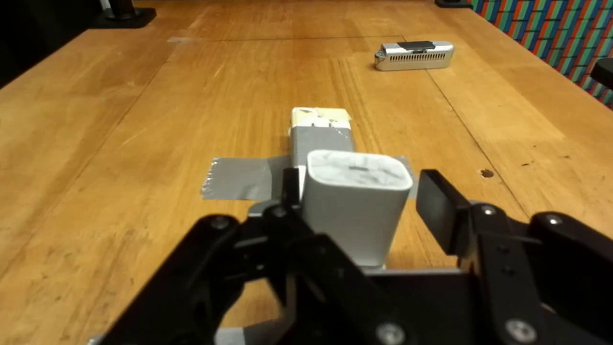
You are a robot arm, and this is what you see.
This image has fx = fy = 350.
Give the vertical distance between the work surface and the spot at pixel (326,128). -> 2.9 centimeters
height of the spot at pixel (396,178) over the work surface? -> 7.3 centimeters
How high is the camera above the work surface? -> 16.4 centimeters
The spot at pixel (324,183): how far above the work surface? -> 7.5 centimeters
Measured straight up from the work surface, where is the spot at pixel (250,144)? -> 0.0 centimeters
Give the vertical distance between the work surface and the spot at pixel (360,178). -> 7.5 centimeters
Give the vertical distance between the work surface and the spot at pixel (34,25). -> 3.0 centimeters
